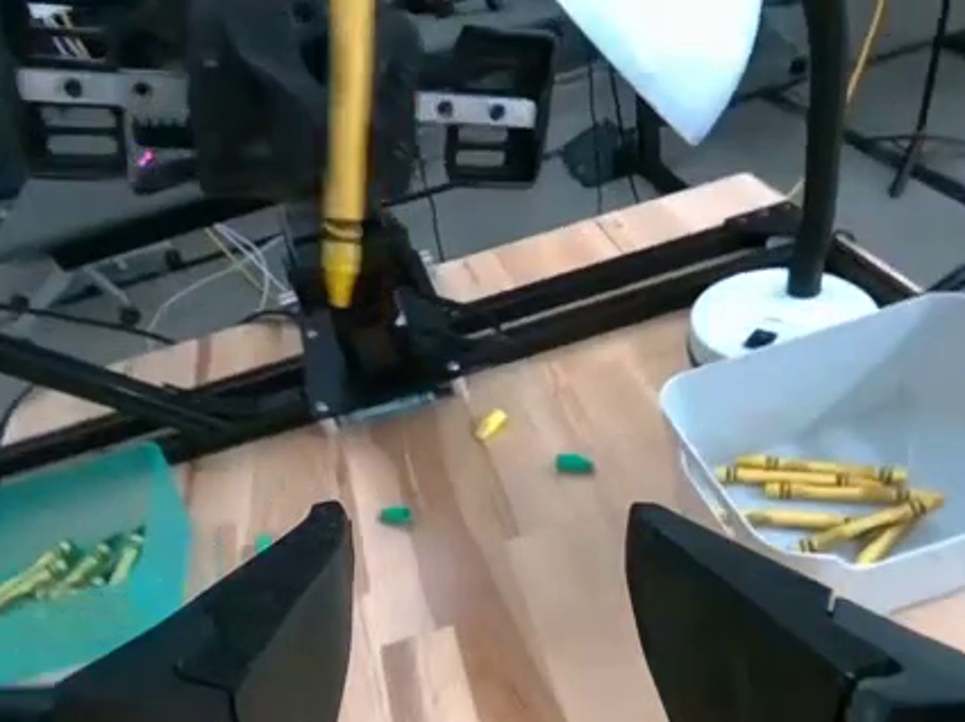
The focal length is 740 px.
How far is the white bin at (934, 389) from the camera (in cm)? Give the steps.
True size ≈ 15.6 cm
Edge pixels: (874, 316), (962, 586)
Size in the image = √((962 - 874)² + (586 - 316)²) = 284 px
Distance from the camera = focal length × true size / size in the image = 740 × 15.6 / 284 = 40.6 cm
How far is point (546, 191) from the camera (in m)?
2.600
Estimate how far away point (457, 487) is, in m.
0.504
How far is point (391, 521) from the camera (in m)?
0.492
